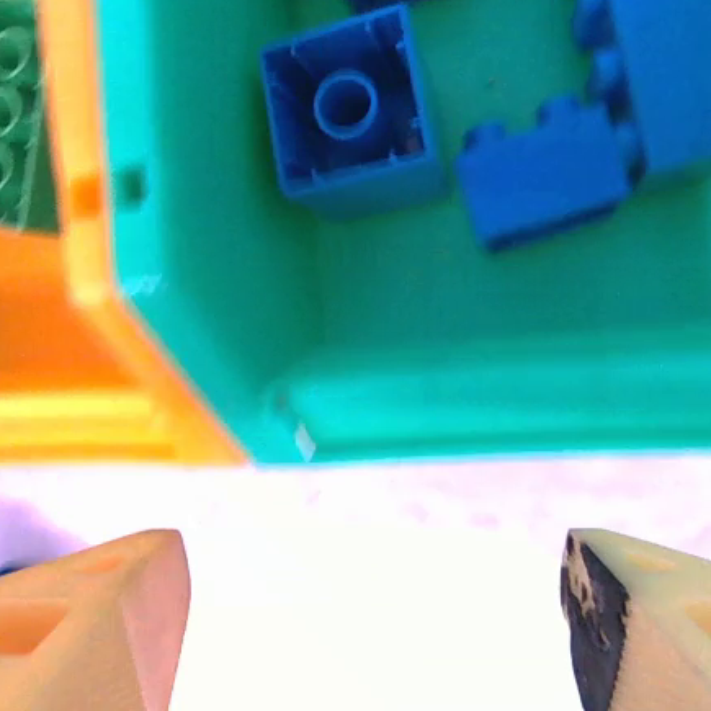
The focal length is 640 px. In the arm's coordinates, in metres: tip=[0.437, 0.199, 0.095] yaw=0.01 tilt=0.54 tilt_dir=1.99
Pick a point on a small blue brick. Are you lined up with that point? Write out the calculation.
Small blue brick: at (543, 180)
Where the gripper would land: (443, 461)
Gap right in the image: about 0.026 m
Gap up in the image: about 0.064 m
Image right, in the arm's axes = (cos(yaw), sin(yaw)) = (cos(0.01), sin(0.01)) = (1.000, 0.010)
Image up, in the arm's axes = (-sin(yaw), cos(yaw)) = (-0.010, 1.000)
Move = gap right * image right + gap up * image up = 0.026 * (1.000, 0.010) + 0.064 * (-0.010, 1.000) = (0.025, 0.064) m
Target = tip + move = (0.437, 0.199) + (0.025, 0.064) = (0.462, 0.263) m
Distance to move = sqrt(0.025^2 + 0.064^2) = 0.069 m
Lined up (within 0.02 m)? 0.069 >= 0.02, so no
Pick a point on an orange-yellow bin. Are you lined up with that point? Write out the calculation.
Orange-yellow bin: at (35, 399)
Where the gripper would land: (443, 461)
Gap right in the image: about -0.092 m
Gap up in the image: about 0.019 m
Image right, in the arm's axes = (cos(yaw), sin(yaw)) = (cos(0.01), sin(0.01)) = (1.000, 0.010)
Image up, in the arm's axes = (-sin(yaw), cos(yaw)) = (-0.010, 1.000)
Move = gap right * image right + gap up * image up = -0.092 * (1.000, 0.010) + 0.019 * (-0.010, 1.000) = (-0.092, 0.018) m
Target = tip + move = (0.437, 0.199) + (-0.092, 0.018) = (0.345, 0.217) m
Distance to move = sqrt((-0.092)^2 + 0.018^2) = 0.094 m
Lined up (within 0.02 m)? 0.094 >= 0.02, so no
